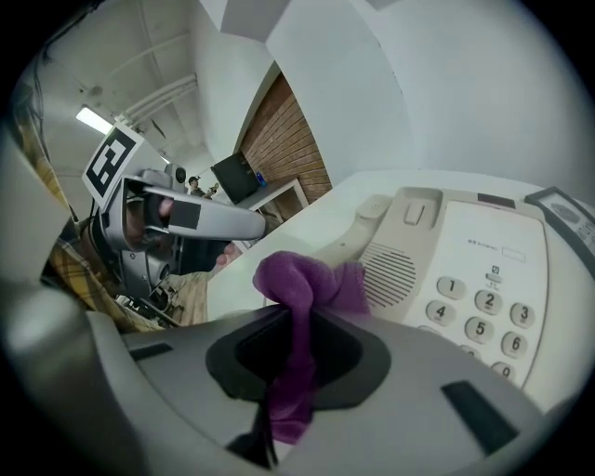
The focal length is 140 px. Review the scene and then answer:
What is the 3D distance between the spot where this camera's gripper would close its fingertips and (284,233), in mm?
247

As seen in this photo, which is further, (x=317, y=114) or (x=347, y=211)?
(x=317, y=114)

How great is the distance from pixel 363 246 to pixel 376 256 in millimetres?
55

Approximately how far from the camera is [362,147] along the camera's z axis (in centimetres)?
41.2

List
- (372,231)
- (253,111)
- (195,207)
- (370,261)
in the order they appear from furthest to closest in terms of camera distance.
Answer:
(253,111) > (372,231) > (370,261) > (195,207)

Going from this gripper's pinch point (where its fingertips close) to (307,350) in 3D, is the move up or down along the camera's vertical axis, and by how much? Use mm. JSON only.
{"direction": "down", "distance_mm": 40}

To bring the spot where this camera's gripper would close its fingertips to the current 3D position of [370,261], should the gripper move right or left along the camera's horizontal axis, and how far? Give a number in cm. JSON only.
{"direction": "right", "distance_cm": 6.8}

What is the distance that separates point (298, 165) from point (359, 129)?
2.654ft

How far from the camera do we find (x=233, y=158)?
137.3 cm

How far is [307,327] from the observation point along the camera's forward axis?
3.73 inches

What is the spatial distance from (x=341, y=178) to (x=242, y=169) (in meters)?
1.328

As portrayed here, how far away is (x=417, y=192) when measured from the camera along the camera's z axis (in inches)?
4.99

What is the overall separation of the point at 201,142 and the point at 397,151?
18.959 feet

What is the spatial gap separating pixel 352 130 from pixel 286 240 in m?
0.427

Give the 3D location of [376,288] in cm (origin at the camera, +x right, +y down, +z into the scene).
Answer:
(5.9, 4.2, 10.0)

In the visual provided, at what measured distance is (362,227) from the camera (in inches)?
7.26

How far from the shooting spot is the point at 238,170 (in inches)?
56.73

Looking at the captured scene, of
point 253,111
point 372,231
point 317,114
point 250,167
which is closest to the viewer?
point 372,231

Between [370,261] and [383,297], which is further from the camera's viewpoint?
[370,261]

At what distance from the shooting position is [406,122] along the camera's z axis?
0.252m

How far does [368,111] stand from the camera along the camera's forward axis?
30.8cm

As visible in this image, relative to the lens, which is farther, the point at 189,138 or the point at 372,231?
the point at 189,138

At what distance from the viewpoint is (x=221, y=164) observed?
4.276ft

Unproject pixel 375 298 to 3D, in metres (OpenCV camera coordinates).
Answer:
(0.059, 0.051, 0.100)

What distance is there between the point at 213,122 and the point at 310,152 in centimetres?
207.6

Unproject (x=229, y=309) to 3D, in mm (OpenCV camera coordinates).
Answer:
(-134, 138, 228)

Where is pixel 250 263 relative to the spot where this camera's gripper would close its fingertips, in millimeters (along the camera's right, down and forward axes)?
(-109, 12, 202)
